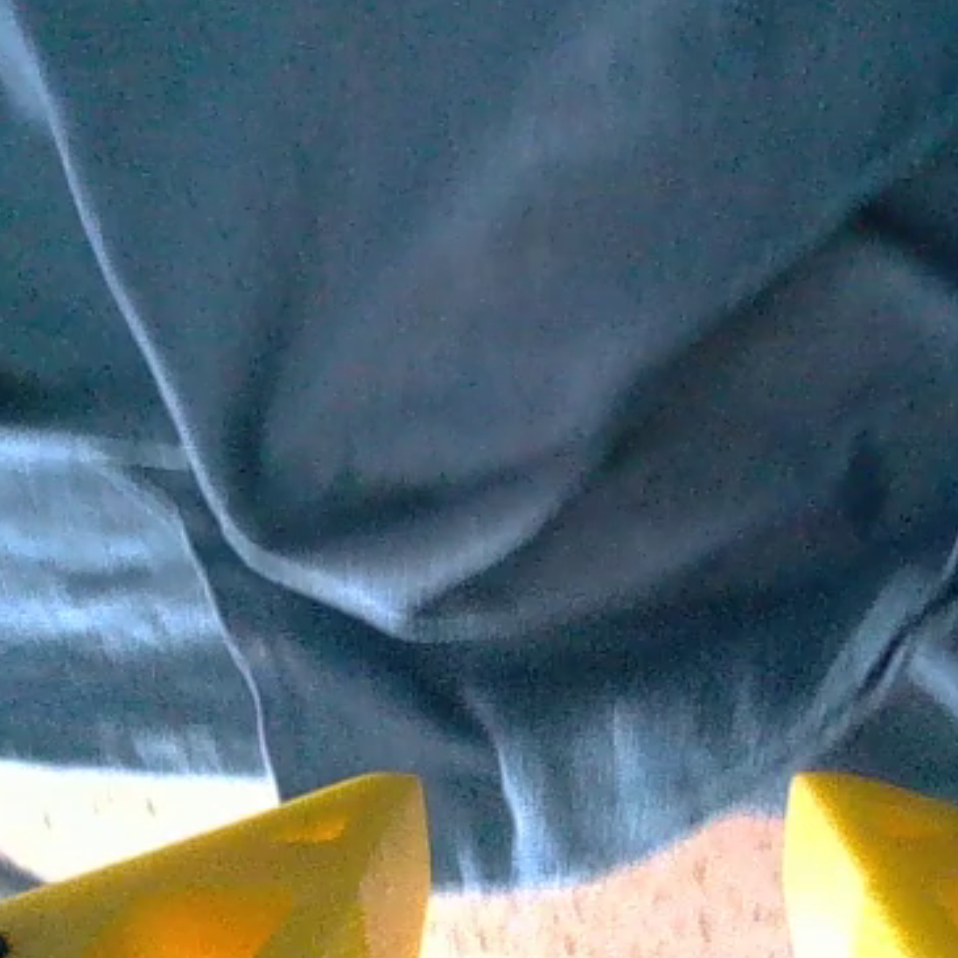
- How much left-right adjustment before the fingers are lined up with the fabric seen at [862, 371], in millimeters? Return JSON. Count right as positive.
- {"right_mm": 39}
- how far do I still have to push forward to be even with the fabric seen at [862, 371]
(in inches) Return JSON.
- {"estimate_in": 2.9}
